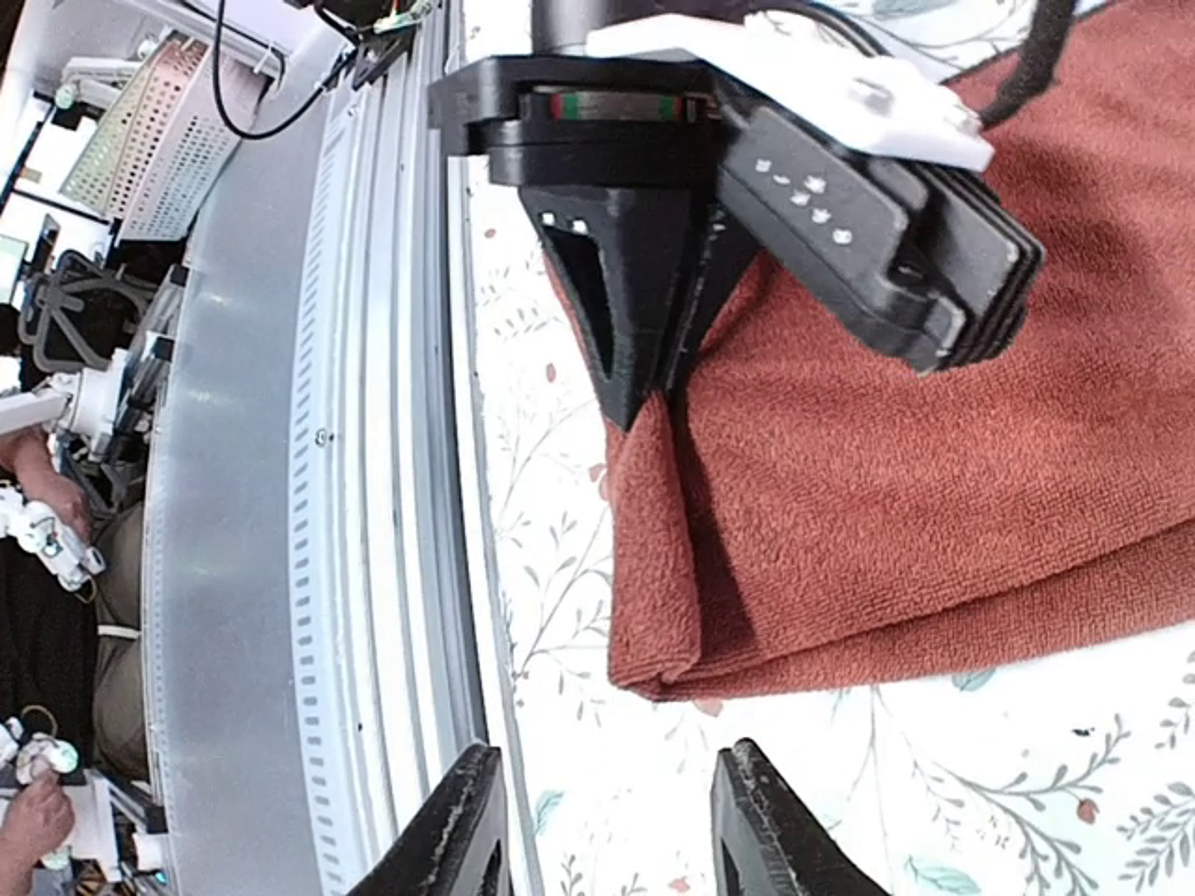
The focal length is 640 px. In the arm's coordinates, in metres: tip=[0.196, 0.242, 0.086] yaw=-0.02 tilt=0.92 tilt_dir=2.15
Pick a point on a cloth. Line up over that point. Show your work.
Cloth: at (841, 521)
Where the gripper would land: (790, 701)
Error right in the image ≈ 0.020 m
Error up in the image ≈ 0.045 m
Image right, in the arm's axes = (cos(yaw), sin(yaw)) = (cos(-0.02), sin(-0.02)) = (1.000, -0.020)
Image up, in the arm's axes = (-sin(yaw), cos(yaw)) = (0.020, 1.000)
Move = error right * image right + error up * image up = 0.020 * (1.000, -0.020) + 0.045 * (0.020, 1.000) = (0.021, 0.045) m
Target = tip + move = (0.196, 0.242) + (0.021, 0.045) = (0.217, 0.287) m
Distance to move = sqrt(0.021^2 + 0.045^2) = 0.050 m
Lined up to begin with (within 0.02 m)? 0.050 >= 0.02, so no
